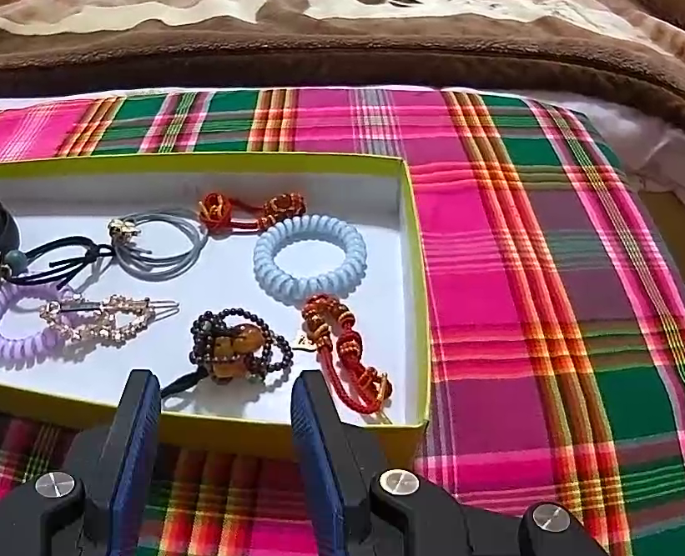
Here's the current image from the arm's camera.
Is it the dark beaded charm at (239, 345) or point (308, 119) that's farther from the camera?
point (308, 119)
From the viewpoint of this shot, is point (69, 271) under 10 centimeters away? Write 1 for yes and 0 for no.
0
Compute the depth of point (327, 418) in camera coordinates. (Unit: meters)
It's about 0.098 meters away.
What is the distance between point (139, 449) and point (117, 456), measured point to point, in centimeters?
About 0.6 centimeters apart.
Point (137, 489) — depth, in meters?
0.081 meters, roughly.
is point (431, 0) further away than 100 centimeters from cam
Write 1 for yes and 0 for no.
0
